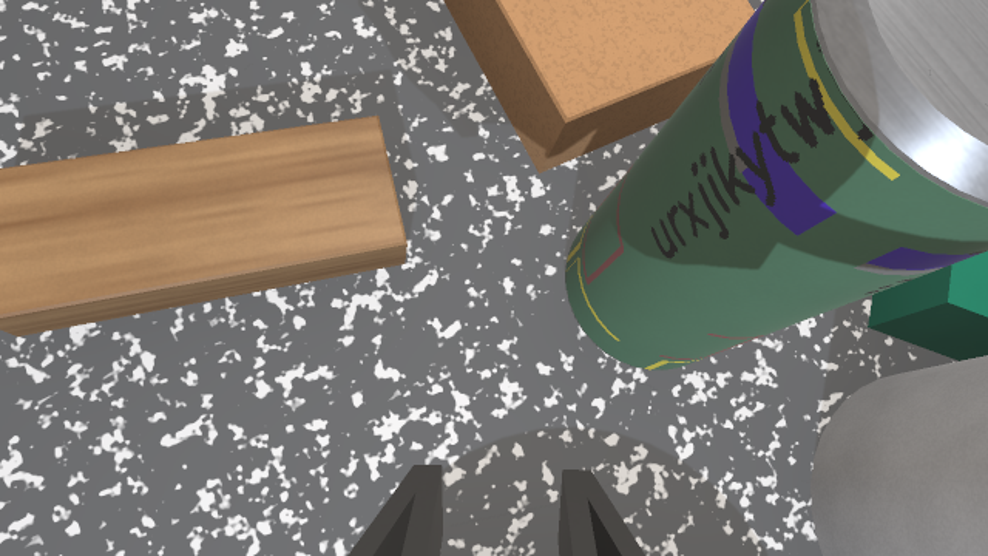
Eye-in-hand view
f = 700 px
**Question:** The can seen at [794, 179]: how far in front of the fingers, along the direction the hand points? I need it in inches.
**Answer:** 0.5 in

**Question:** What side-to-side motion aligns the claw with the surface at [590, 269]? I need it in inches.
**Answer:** Right: 0.9 in

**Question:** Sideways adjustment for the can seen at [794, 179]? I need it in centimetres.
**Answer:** Right: 4.2 cm

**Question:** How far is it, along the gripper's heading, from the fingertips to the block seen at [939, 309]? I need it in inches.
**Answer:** 3.8 in

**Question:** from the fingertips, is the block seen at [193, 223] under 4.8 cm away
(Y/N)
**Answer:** N

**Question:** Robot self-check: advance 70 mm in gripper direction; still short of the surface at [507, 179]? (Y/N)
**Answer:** Y

